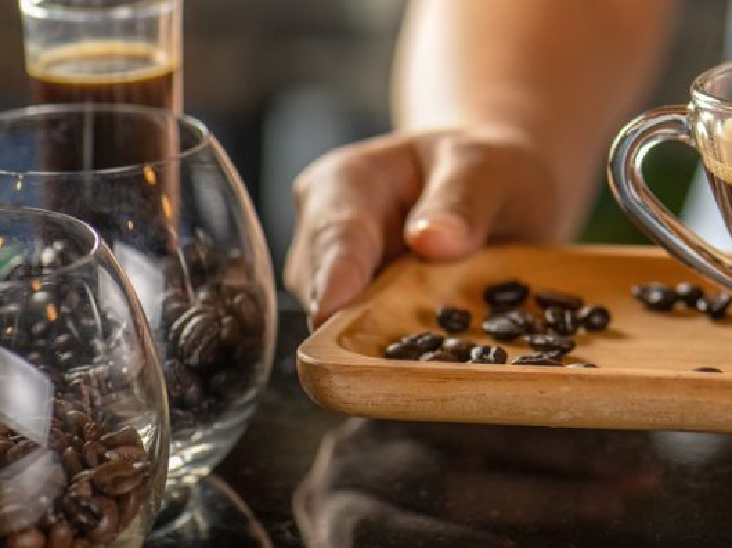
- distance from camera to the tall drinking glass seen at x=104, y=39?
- 0.750 m
